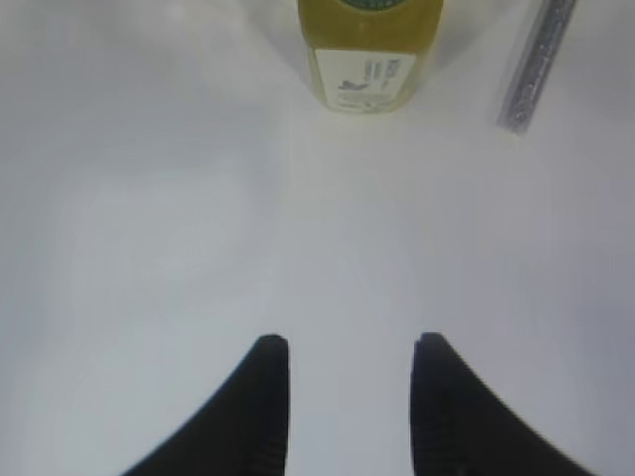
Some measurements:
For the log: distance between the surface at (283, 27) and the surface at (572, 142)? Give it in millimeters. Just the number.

192

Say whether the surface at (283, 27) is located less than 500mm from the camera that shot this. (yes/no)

yes

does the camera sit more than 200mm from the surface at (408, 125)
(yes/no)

yes

